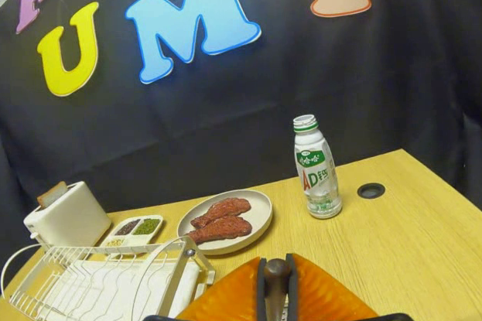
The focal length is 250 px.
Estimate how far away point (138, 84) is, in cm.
54.0
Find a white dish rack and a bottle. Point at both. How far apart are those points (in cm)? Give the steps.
White dish rack: at (89, 290), depth ~ 30.9 cm
Bottle: at (312, 153), depth ~ 35.4 cm
Offset in the image plane ~ 49.6 cm
Depth offset = 35.4 - 30.9 = 4.5 cm
Distance = sqrt(offset in the image plane**2 + depth offset**2) = sqrt(49.6**2 + 4.5**2) = 49.8 cm
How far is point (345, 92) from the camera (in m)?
0.533
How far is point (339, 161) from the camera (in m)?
0.588
